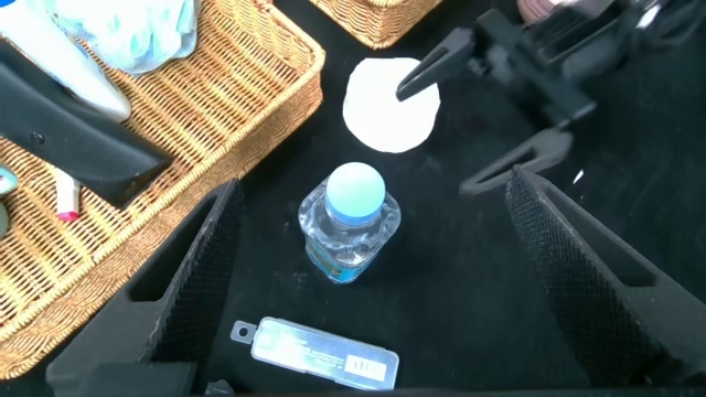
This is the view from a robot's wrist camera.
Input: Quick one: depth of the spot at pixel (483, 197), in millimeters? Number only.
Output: 370
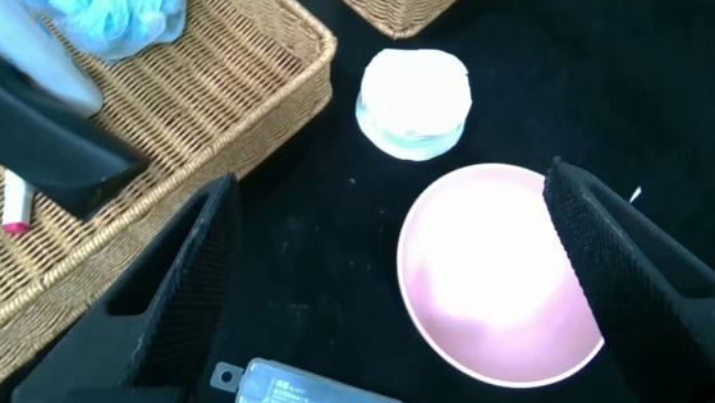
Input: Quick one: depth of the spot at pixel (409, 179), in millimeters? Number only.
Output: 360
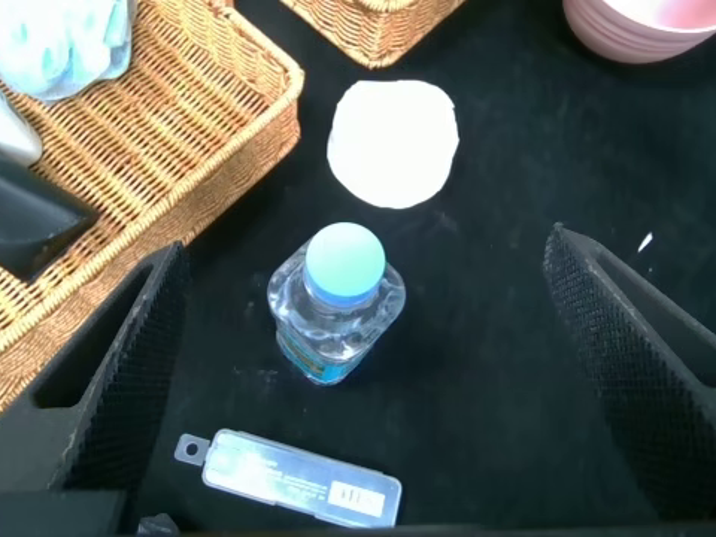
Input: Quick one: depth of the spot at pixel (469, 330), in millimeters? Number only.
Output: 357
